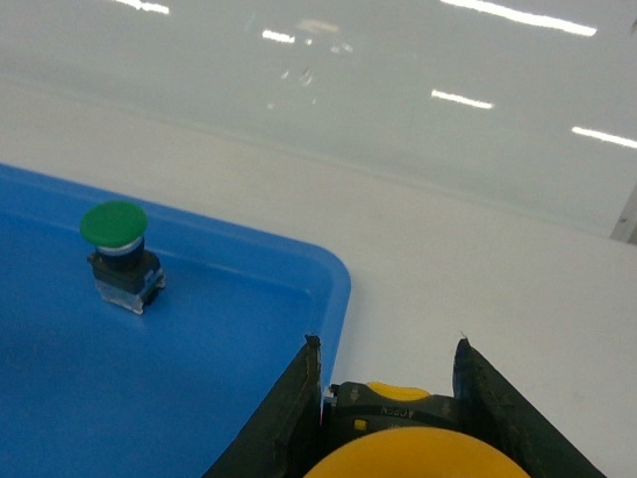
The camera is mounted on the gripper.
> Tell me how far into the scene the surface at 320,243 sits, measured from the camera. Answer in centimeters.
40.4 cm
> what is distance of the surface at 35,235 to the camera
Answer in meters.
0.370 m
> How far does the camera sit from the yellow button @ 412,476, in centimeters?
6.1 cm
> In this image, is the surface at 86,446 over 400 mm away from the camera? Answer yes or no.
no
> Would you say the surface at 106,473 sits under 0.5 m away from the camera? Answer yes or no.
yes
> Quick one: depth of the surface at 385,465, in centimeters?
6.3 cm
